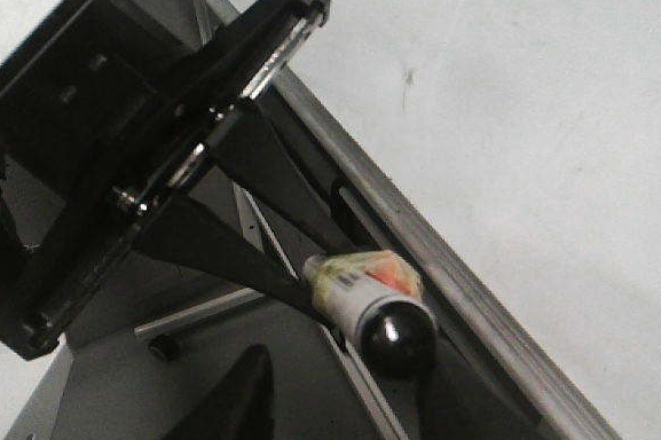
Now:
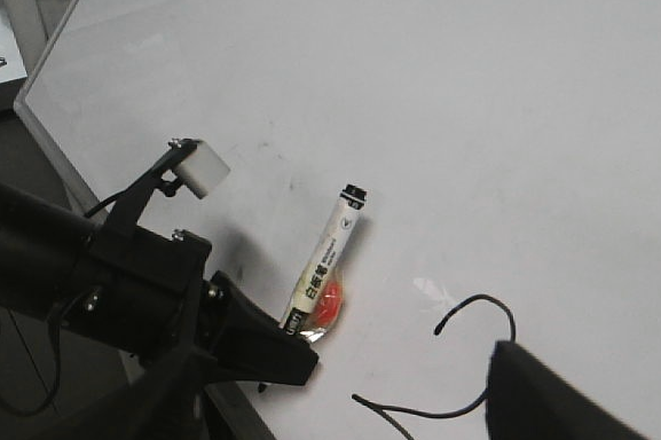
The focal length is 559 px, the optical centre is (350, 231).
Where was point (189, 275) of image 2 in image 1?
moved
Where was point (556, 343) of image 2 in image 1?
out of view
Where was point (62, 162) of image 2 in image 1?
out of view
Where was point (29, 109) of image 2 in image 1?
out of view
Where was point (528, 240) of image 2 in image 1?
out of view
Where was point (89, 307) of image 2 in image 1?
moved
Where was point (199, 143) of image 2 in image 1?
moved
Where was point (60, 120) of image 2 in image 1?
out of view
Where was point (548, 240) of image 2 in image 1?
out of view
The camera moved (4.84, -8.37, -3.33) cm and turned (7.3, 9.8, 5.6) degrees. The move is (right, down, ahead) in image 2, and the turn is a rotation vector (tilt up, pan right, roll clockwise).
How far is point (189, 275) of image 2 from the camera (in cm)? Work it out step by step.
In image 1: it moved, so can't triangulate
Depth by eye: about 28.2 cm
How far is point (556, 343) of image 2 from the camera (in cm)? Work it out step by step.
In image 1: out of view, so can't triangulate
Depth by eye: about 26.3 cm
